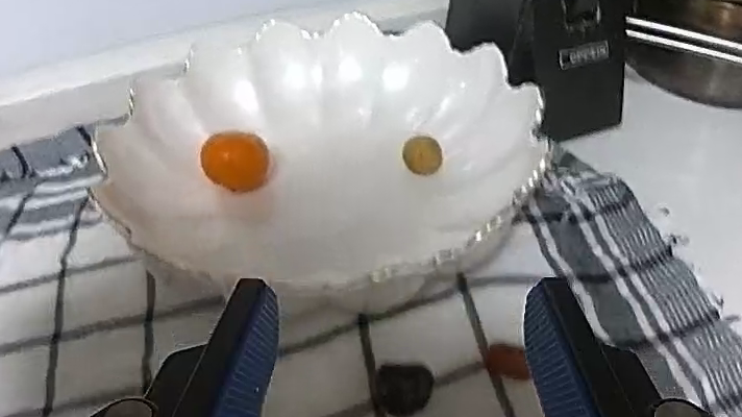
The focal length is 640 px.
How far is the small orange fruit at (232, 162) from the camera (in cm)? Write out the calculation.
True size ≈ 4.7 cm
Opposite edges: (200, 162), (271, 162)
Size in the image = 271 - 200 = 71 px
Distance = focal length * true size / size in the image = 640 * 4.7 / 71 = 42.4 cm
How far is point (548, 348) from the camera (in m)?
0.10
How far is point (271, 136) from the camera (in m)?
0.48
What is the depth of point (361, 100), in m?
0.49
